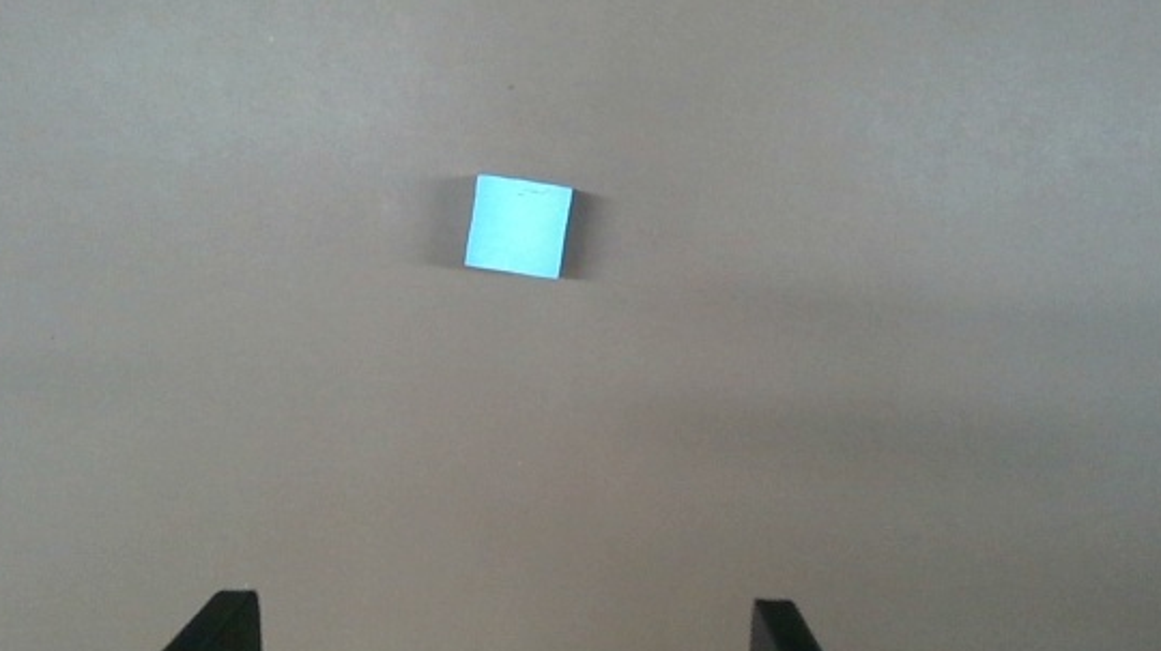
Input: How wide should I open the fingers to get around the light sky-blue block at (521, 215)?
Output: 6.1 cm
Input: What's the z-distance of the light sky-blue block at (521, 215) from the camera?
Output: 53.7 cm
